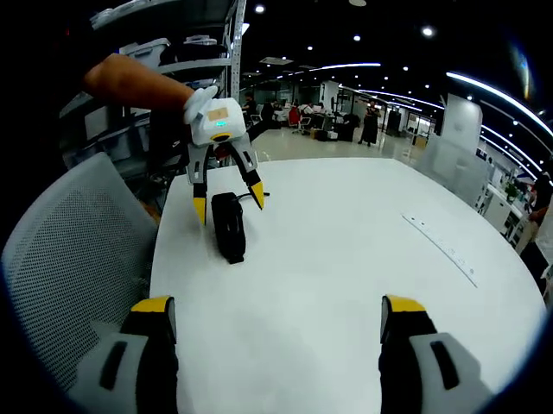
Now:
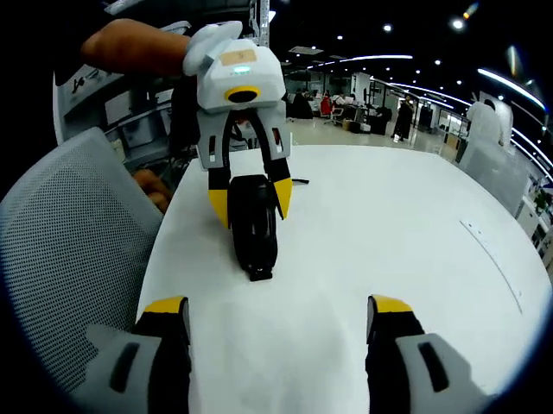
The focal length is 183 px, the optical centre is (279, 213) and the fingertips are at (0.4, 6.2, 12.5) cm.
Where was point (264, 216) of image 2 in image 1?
[235, 219]
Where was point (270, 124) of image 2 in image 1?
[241, 149]
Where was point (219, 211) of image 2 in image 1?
[201, 214]
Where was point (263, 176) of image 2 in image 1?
[232, 193]
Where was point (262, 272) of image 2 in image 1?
[236, 257]
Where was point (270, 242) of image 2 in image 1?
[241, 234]
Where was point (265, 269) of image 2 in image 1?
[238, 254]
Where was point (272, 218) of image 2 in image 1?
[240, 221]
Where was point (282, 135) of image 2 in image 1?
[251, 155]
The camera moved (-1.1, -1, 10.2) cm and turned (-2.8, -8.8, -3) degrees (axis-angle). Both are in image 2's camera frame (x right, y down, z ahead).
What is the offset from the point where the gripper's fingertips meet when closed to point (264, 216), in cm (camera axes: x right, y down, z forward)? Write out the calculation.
Match in image 1: (235, 219)
Lens distortion: small
Corrected for the turn = (235, 219) rotated by (2.8, 8.8, 3) degrees = (264, 208)
Disparity in y = 208 - 216 = -8 px, too small to triangulate
Estimated depth ≈ 16.9 cm
Right of the camera = (x - centre x) × depth / focal length = (264 - 279) × 16.9 / 183 = -1.4 cm
Down from the camera = (y - centre y) × depth / focal length = (216 - 213) × 16.9 / 183 = 0.3 cm
From the fingertips = (right, down, depth) - fingertips = (-1.4, 0.3, 16.9) - (0.4, 6.2, 12.5) = (-1.8, -5.9, 4.4) cm
Would the fingertips close on that exact spot? no
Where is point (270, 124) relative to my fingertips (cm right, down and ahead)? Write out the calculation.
Match in image 1: (241, 149)
Lens distortion: too large to triangulate
Estimated depth ≈ 16.9 cm
Right of the camera ≈ -0.9 cm
Down from the camera ≈ -9.0 cm
From the fingertips = (right, down, depth) - fingertips = (-0.9, -9.0, 16.9) - (0.4, 6.2, 12.5) = (-1.3, -15.2, 4.4) cm
Would the fingertips close on that exact spot? no
